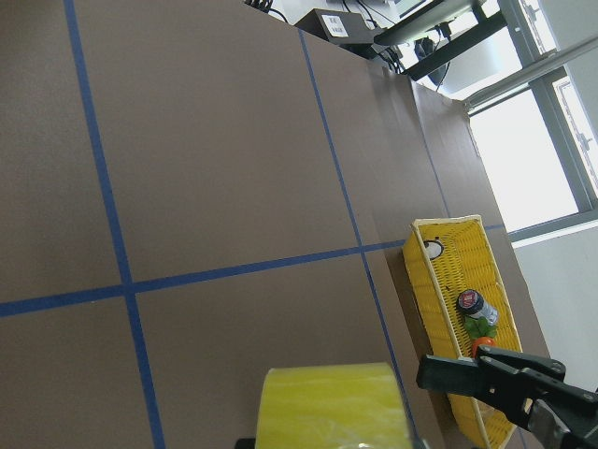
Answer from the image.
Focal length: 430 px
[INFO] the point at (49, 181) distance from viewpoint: 37 cm
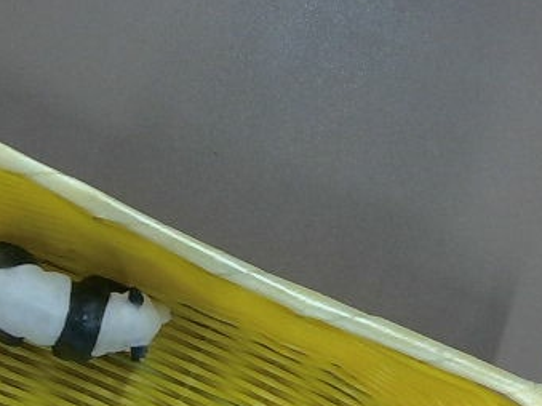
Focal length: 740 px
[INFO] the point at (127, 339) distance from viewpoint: 30 cm
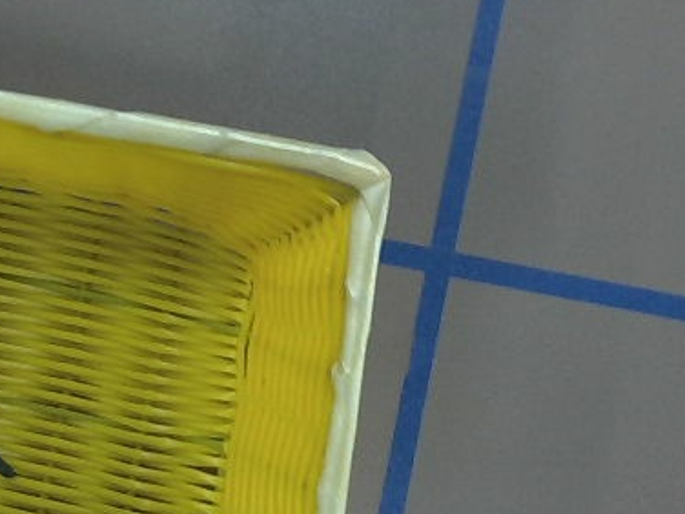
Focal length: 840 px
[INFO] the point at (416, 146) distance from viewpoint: 34 cm
